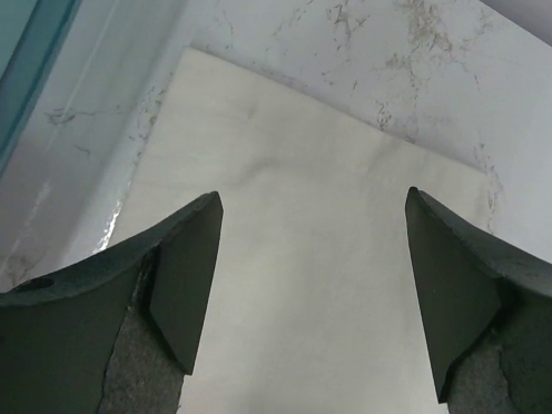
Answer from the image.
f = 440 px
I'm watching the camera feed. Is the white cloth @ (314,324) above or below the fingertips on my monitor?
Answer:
Below.
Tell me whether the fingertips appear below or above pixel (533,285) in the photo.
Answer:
Above.
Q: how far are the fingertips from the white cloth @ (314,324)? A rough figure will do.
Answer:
112 millimetres.
